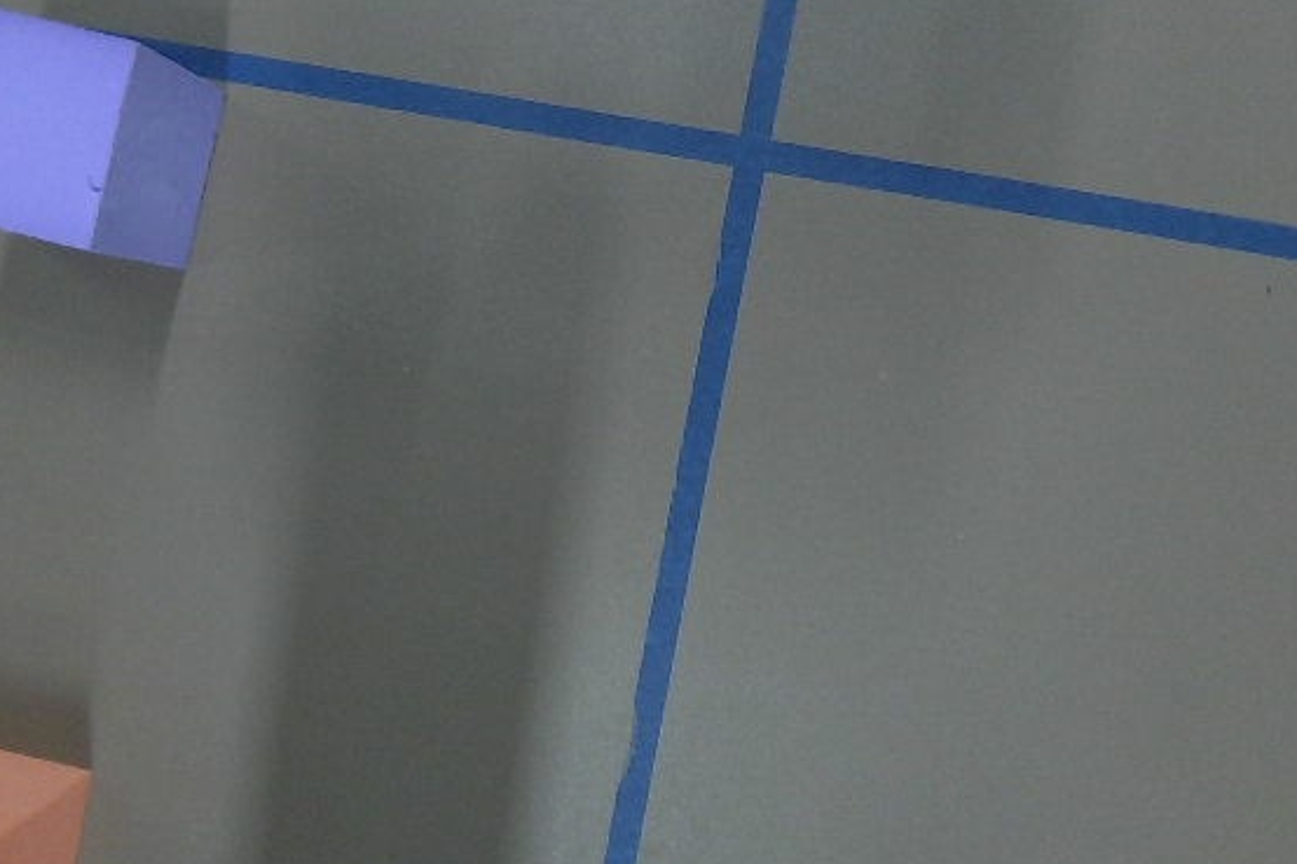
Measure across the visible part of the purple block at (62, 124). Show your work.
Real size ≈ 6.0 cm
Opposite edges: (36, 237), (85, 28)
Apparent size = √((85 - 36)² + (237 - 28)²) = 215 px
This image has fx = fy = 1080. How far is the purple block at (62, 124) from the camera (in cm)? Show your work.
Distance from the camera = focal length · real size / apparent size = 1080 · 6.0 / 215 = 30.1 cm
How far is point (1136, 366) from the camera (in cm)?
34.0
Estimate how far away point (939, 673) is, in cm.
34.3
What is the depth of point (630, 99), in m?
0.350
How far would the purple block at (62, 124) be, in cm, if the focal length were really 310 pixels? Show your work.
Distance from the camera = focal length · real size / apparent size = 310 · 6.0 / 215 = 8.7 cm
